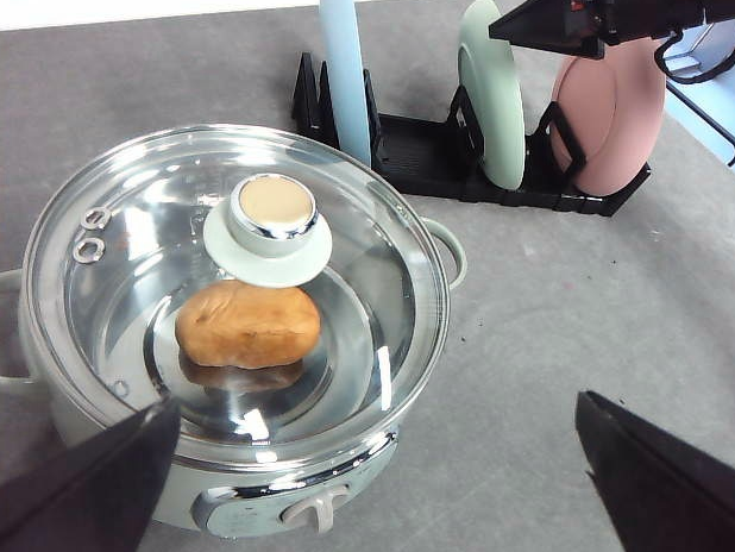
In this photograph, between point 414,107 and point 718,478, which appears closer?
point 718,478

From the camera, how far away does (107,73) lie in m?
0.599

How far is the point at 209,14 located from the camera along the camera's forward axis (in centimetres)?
71.6

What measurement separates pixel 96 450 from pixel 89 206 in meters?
0.285

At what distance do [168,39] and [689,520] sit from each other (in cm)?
72.4

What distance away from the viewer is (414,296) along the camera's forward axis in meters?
0.368

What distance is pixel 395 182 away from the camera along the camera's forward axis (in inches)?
23.75

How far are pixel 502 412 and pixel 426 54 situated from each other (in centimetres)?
56.4

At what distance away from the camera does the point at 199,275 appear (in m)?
0.421

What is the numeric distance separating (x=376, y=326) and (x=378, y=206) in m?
0.093

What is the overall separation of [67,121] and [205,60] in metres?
0.186

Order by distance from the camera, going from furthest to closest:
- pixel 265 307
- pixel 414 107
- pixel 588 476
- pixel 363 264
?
pixel 414 107 > pixel 588 476 > pixel 363 264 > pixel 265 307

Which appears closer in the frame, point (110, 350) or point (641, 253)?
point (110, 350)

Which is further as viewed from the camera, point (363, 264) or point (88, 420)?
point (363, 264)

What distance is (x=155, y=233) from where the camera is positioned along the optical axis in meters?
0.375

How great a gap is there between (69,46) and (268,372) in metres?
0.462

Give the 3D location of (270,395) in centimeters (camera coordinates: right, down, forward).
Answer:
(-7.0, 8.6, 39.2)

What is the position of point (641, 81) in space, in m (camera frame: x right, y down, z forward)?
(0.269, -0.191, 0.525)

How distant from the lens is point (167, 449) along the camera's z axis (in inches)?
3.81

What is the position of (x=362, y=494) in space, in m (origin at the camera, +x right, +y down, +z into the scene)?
(-0.004, 0.163, 0.403)

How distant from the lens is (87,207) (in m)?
0.327

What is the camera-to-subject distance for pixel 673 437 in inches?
3.24

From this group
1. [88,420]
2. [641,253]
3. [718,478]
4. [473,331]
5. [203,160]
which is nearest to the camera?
[718,478]
